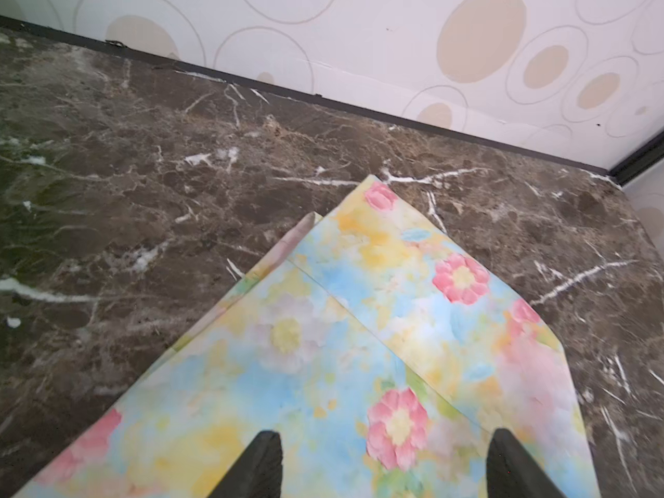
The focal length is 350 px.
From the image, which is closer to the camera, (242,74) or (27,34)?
(27,34)

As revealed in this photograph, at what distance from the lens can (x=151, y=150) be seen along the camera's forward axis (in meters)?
0.293

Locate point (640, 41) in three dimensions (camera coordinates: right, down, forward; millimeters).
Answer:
(394, -249, 395)

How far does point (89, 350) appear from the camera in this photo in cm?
22.0

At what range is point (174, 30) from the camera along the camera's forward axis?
0.357m

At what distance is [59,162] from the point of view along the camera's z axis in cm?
26.7

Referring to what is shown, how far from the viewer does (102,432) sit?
0.203 m

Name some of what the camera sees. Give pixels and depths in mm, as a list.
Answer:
- skirt [319,352]: 252 mm

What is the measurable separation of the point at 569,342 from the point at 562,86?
0.330 meters

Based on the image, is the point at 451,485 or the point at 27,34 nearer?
the point at 451,485

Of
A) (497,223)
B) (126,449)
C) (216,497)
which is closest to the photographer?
(216,497)

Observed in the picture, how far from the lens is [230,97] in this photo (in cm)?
34.6

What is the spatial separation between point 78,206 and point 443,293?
27.6 cm

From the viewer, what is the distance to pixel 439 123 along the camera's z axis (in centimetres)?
47.3

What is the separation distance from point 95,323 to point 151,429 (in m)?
0.068

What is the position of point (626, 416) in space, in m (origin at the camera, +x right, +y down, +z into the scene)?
(0.301, 0.161, 0.316)

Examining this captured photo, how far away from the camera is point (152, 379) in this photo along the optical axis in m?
0.221

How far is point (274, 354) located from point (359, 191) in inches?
6.36
